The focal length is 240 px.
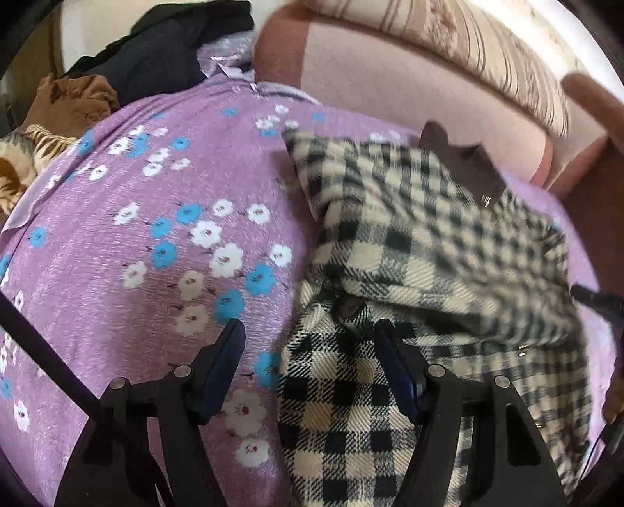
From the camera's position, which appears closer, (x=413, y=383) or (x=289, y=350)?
(x=413, y=383)

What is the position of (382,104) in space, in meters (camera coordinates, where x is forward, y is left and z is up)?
(0.375, -0.139, 0.298)

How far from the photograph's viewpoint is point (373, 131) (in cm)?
32.6

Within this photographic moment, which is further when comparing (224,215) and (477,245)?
(477,245)

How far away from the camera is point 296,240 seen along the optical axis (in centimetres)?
18.3

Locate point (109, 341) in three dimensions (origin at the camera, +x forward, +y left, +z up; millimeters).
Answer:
(112, 133, -54)

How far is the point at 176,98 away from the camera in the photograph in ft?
0.859

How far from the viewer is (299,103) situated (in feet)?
1.142

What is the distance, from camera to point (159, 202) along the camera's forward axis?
0.180m

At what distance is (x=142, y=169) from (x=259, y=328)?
0.208 metres

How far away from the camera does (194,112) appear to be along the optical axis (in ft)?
0.879

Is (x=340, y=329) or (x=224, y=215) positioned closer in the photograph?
(x=340, y=329)

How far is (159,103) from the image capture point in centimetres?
24.4

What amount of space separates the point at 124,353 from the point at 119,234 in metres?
0.101

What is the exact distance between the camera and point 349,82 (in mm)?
352

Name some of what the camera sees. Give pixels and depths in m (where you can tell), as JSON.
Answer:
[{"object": "purple flowered sheet", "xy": [136, 242], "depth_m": 0.155}, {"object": "brown garment", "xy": [74, 97]}, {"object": "black-and-cream checked garment", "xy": [390, 249], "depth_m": 0.118}, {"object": "brown collar", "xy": [463, 171], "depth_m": 0.276}, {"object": "striped fabric", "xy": [23, 164]}]

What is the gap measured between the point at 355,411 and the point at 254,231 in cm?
14.3

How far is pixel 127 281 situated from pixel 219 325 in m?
0.079
